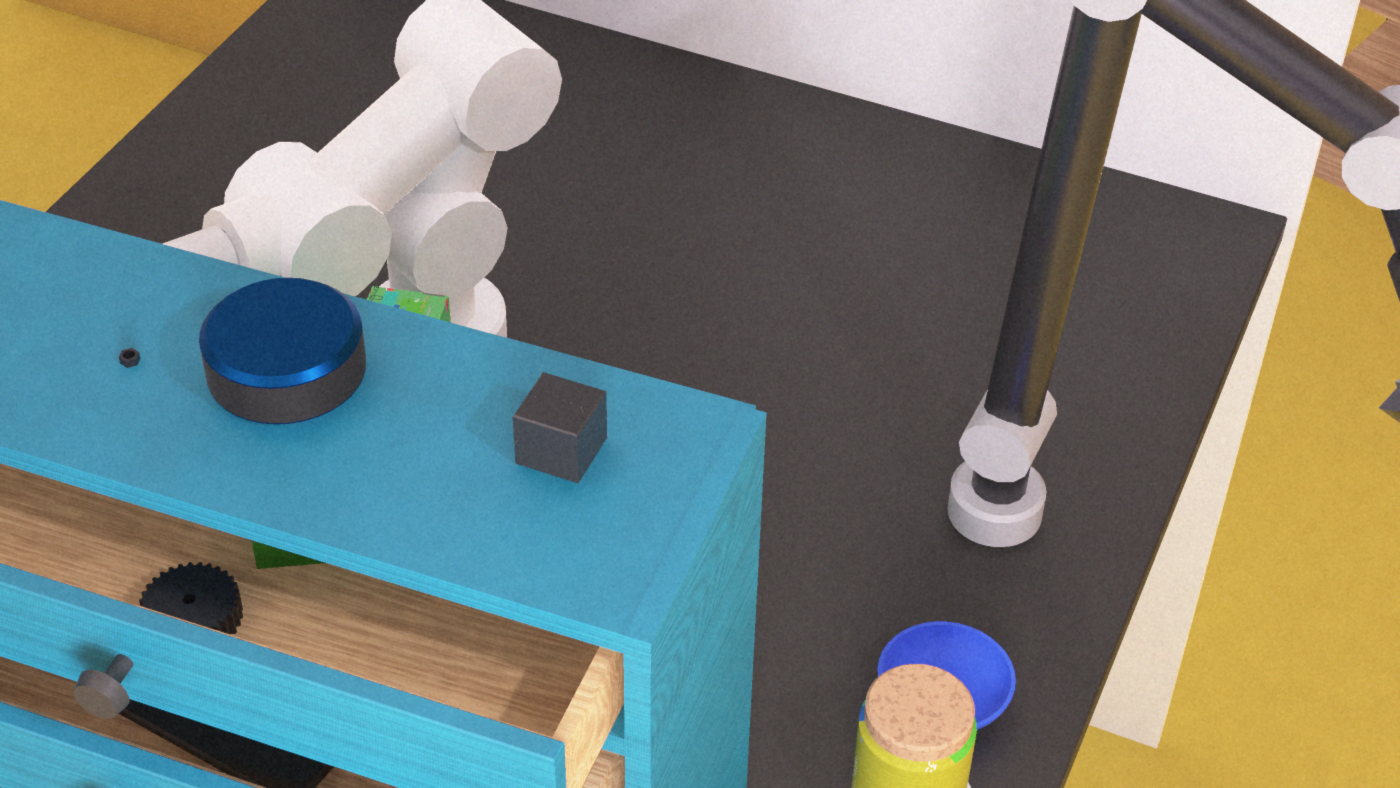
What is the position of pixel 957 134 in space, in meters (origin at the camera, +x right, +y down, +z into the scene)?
(0.240, -0.242, 2.038)

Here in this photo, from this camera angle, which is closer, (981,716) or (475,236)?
(981,716)

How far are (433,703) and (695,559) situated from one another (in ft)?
0.490

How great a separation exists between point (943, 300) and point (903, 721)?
0.561m

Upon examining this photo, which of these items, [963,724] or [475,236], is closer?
[963,724]

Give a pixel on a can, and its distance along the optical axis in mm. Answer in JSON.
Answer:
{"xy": [283, 350], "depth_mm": 1139}

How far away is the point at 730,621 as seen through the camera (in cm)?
121.3

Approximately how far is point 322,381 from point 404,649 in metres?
0.146

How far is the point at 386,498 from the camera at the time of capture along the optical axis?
3.650 ft

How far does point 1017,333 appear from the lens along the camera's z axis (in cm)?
153.4

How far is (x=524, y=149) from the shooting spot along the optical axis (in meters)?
2.011

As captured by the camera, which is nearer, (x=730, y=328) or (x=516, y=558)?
(x=516, y=558)

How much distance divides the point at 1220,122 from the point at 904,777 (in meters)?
0.786

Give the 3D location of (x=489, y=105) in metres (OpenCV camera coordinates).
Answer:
(-0.158, -0.216, 1.637)

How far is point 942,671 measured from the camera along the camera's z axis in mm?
1427

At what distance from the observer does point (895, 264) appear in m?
1.904

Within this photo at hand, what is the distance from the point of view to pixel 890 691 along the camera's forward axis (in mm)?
1415

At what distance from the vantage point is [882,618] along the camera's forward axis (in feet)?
5.307

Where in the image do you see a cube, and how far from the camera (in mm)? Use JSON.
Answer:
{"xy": [560, 427], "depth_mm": 1100}
